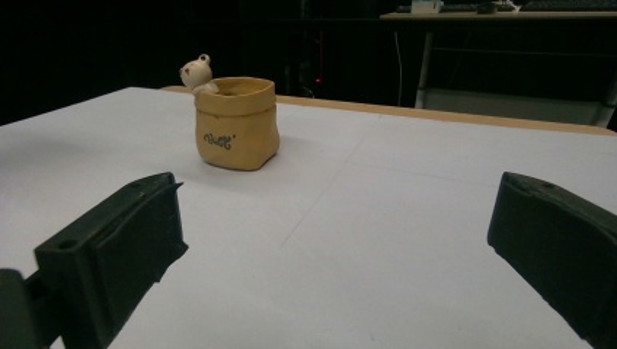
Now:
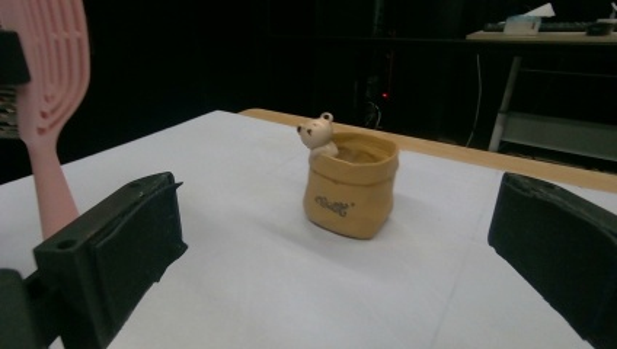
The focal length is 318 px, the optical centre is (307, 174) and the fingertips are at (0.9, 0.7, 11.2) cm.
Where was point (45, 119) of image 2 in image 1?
out of view
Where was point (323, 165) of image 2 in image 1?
[204, 102]
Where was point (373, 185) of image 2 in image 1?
[250, 115]
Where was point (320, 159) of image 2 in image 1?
[201, 97]
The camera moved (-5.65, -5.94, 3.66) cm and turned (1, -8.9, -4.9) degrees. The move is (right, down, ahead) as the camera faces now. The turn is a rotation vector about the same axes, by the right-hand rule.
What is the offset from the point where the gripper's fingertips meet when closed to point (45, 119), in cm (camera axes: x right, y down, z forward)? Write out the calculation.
Same point in image 1: out of view, so can't triangulate
Depth ≈ 17.2 cm
Right of the camera ≈ -14.4 cm
Down from the camera ≈ -3.0 cm
From the fingertips = (right, down, depth) − fingertips = (-14.4, -3.0, 17.2) − (0.9, 0.7, 11.2) = (-15.3, -3.7, 6.0) cm
Between the fingers? no
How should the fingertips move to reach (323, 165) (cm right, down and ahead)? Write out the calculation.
Same point in image 1: (204, 102)
Lens distortion: small
With the camera's turn undone = (204, 102) rotated by (-1, 8.9, 4.9) degrees = (263, 104)
Parallax in y = 104 − 165 = -61 px
Pixels from centre = 104 − 174 = -70 px
Depth = (focal length × move down − pixels from centre × move ahead) ÷ parallax = (318 × (-5.94) − (-70) × 3.66) ÷ (-61) = (-1888.92 − (-256.2)) ÷ (-61) = -1632.72 ÷ (-61) = 26.8 cm
Right of the camera = (x − centre x) × depth ÷ focal length = (323 − 307) × 26.8 ÷ 318 = 1.3 cm
Down from the camera = (y − centre y) × depth ÷ focal length = (165 − 174) × 26.8 ÷ 318 = -0.8 cm
From the fingertips = (right, down, depth) − fingertips = (1.3, -0.8, 26.8) − (0.9, 0.7, 11.2) = (0.4, -1.5, 15.6) cm
Between the fingers? no
